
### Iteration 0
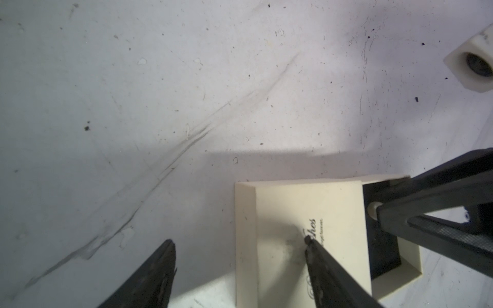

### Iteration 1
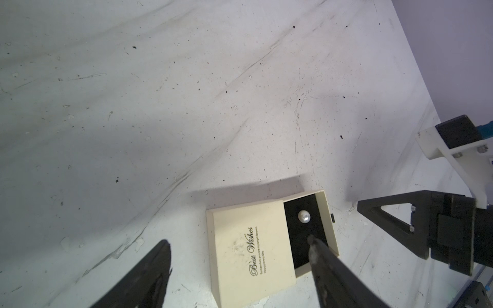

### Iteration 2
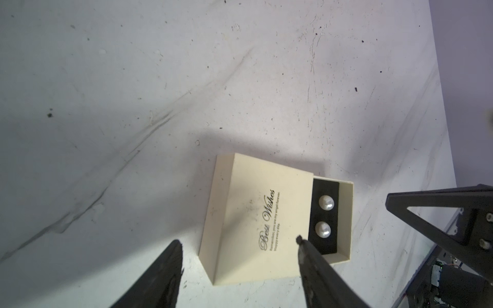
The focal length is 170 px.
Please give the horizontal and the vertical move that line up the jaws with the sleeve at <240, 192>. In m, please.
0.002 m to the left, 0.011 m up
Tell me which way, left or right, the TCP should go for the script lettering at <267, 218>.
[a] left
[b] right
b
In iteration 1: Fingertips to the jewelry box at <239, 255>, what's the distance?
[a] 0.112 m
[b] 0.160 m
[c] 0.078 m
c
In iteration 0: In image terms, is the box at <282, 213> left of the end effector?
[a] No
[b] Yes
a
